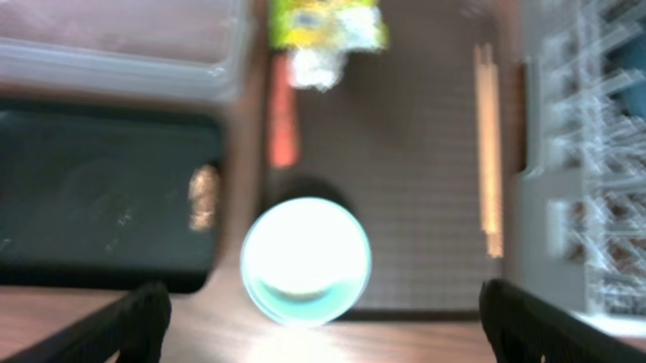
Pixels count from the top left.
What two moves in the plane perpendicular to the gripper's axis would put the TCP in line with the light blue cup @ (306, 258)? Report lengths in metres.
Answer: Move 0.021m to the left and 0.161m down.
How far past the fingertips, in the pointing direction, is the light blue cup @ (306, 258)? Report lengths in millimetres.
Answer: Something like 214mm.
